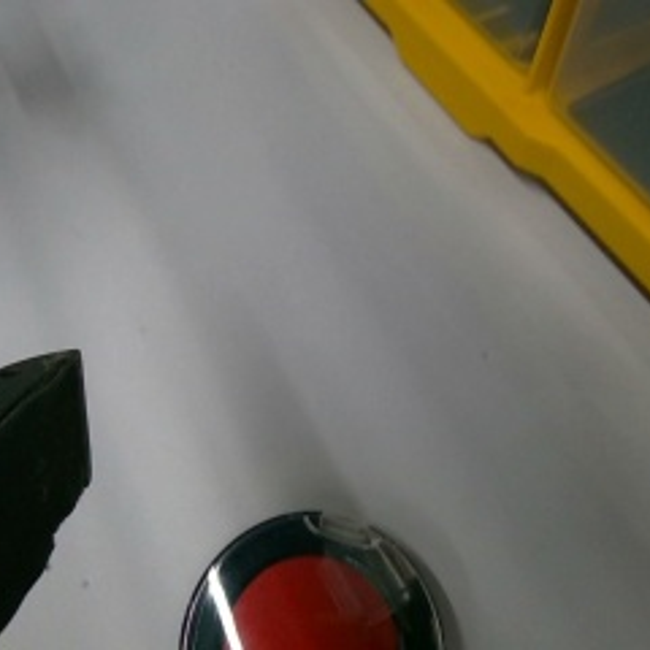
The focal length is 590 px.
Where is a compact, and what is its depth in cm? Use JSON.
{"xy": [312, 586], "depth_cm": 14.3}
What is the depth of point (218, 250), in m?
0.199
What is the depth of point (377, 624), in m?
0.139
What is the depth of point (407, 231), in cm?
19.8
